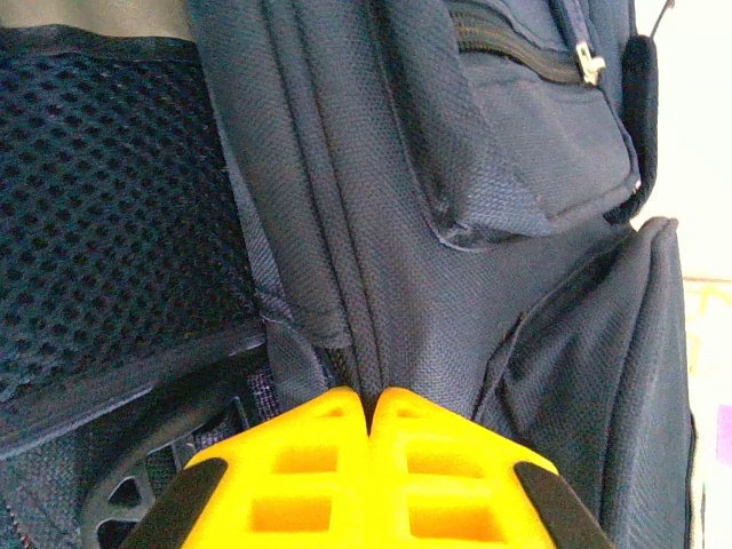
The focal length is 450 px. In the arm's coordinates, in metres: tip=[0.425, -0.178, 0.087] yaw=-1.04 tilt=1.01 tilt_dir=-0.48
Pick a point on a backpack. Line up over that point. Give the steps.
Backpack: at (370, 197)
Going straight down, the gripper lands at: (317, 397)
Offset right in the picture ≈ -0.004 m
Offset up in the picture ≈ 0.044 m
Picture right, in the arm's axes = (cos(yaw), sin(yaw)) = (cos(-1.04), sin(-1.04)) = (0.506, -0.862)
Picture up, in the arm's axes = (-sin(yaw), cos(yaw)) = (0.862, 0.506)
Move = offset right * picture right + offset up * picture up = -0.004 * (0.506, -0.862) + 0.044 * (0.862, 0.506) = (0.036, 0.026) m
Target = tip + move = (0.425, -0.178) + (0.036, 0.026) = (0.461, -0.152) m
Distance to move = sqrt(0.036^2 + 0.026^2) = 0.044 m
Lined up before moving (within 0.02 m)? 0.044 >= 0.02, so no
